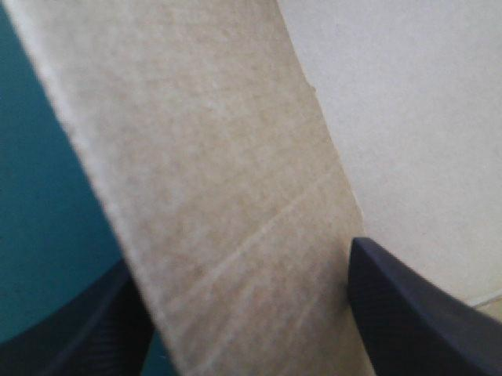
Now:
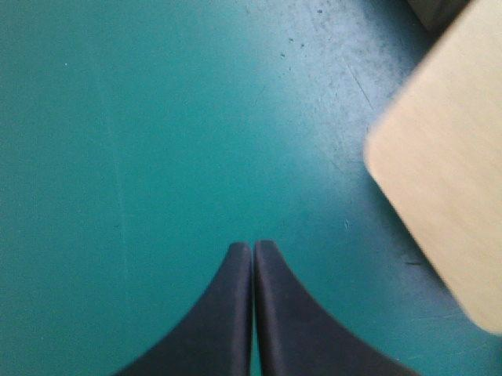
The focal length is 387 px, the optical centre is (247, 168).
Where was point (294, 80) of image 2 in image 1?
out of view
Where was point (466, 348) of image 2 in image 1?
out of view
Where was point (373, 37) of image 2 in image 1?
out of view
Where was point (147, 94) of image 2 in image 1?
out of view
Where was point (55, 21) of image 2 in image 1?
out of view
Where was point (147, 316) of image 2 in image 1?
out of view
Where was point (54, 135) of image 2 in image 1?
out of view
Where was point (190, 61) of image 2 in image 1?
out of view
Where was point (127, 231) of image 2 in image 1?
out of view
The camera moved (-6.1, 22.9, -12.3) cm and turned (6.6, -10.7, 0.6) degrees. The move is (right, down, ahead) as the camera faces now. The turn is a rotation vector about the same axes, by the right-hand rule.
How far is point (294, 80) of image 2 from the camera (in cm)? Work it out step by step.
Same point in image 1: out of view, so can't triangulate
Depth by eye ≈ 30.5 cm
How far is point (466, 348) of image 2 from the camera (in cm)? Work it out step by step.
Same point in image 1: out of view, so can't triangulate
Depth by eye ≈ 26.2 cm
